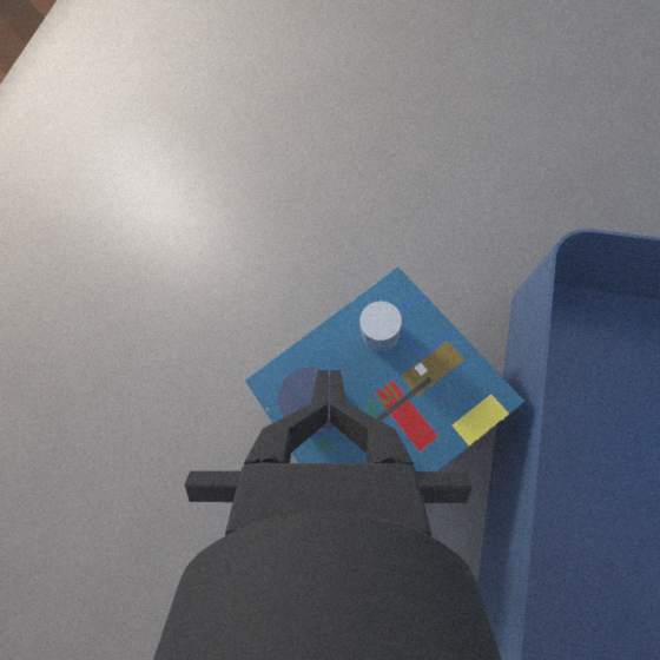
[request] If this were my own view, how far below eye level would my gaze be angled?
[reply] 71°
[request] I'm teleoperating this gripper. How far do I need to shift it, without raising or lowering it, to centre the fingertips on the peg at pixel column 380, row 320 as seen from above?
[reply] 1.7 inches
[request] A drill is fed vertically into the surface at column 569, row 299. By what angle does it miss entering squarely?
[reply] 0°
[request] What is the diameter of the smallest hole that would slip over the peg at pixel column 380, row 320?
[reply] 0.9 inches
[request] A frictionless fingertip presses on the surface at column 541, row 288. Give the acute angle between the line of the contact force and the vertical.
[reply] 90°
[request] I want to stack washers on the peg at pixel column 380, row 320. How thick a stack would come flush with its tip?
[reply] 0.9 inches
